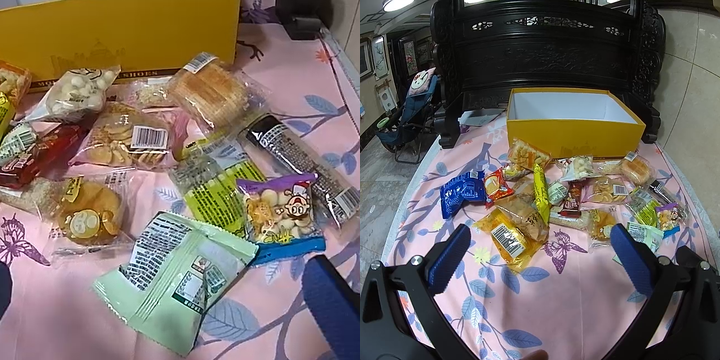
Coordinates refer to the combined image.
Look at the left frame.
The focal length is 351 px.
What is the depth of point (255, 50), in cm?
44.1
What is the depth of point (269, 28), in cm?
47.8
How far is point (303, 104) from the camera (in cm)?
37.3
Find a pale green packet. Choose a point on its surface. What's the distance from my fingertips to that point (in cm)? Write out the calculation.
Where the fingertips would meet: at (161, 257), depth ~ 12.9 cm
Pale green packet: at (180, 278), depth ~ 23.1 cm
Ahead = object depth - fingertip depth = 23.1 - 12.9 = 10.2 cm
Right of the fingertips ~ 1.4 cm
Down from the fingertips ~ 4.4 cm
Straight-line distance = sqrt(ahead**2 + right**2 + down**2) = sqrt(10.2**2 + 1.4**2 + 4.4**2) = 11.2 cm
